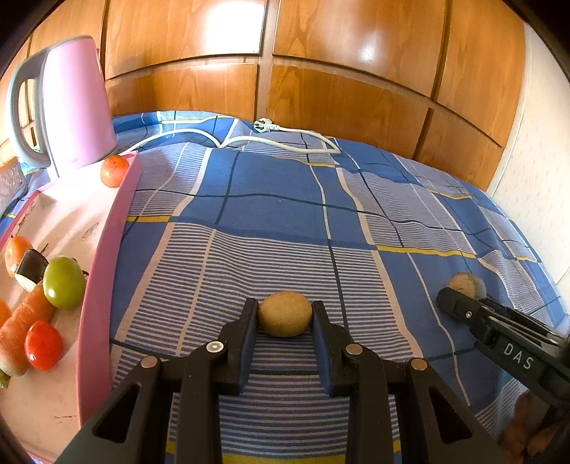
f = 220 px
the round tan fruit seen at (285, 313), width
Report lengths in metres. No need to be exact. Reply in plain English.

The round tan fruit seen at (285, 313) has a width of 0.03 metres.

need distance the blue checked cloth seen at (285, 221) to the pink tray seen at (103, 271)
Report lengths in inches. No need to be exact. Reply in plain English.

From the blue checked cloth seen at (285, 221) to the pink tray seen at (103, 271) it is 6 inches.

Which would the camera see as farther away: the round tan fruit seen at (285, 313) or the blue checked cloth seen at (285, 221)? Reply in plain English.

Of the round tan fruit seen at (285, 313) and the blue checked cloth seen at (285, 221), the one sitting further away is the blue checked cloth.

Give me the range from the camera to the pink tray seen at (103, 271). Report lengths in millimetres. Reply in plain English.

Along the camera's viewing axis, the pink tray seen at (103, 271) is 98 millimetres out.

